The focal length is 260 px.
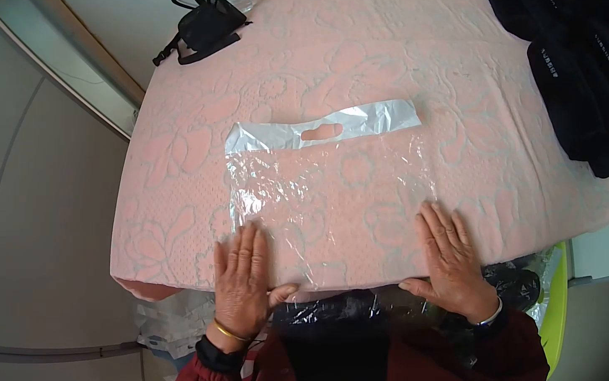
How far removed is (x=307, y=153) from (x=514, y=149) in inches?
15.18

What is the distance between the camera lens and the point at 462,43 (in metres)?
0.450

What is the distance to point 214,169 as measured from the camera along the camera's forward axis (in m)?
0.419

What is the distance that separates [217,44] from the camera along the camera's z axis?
1.745ft

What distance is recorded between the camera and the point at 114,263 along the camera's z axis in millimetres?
380

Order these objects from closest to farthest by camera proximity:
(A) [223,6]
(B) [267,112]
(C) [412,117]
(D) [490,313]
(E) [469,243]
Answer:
(D) [490,313] < (E) [469,243] < (C) [412,117] < (B) [267,112] < (A) [223,6]

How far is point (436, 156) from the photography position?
0.373 m

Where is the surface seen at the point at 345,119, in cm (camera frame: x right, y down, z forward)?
(6.3, -10.7, 37.5)

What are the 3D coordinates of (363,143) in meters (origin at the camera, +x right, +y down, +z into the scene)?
(0.093, -0.073, 0.392)

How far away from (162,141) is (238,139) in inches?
8.10

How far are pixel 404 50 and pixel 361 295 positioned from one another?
47.7 cm

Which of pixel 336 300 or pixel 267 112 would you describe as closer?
pixel 336 300

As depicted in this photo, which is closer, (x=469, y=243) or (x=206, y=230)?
(x=469, y=243)

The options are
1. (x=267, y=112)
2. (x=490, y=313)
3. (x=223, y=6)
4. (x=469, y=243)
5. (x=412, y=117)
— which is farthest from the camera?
(x=223, y=6)

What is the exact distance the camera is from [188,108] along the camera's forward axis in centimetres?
47.8

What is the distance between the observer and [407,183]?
0.364 meters

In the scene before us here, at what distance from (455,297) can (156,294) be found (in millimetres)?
603

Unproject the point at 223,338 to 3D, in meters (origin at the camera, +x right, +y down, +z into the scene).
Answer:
(-0.104, 0.199, 0.291)

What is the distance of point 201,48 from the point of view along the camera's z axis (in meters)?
0.533

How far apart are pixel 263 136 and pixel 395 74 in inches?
11.09

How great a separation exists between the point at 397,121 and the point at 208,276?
369 millimetres

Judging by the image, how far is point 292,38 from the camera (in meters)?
0.508

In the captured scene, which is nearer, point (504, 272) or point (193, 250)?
point (193, 250)
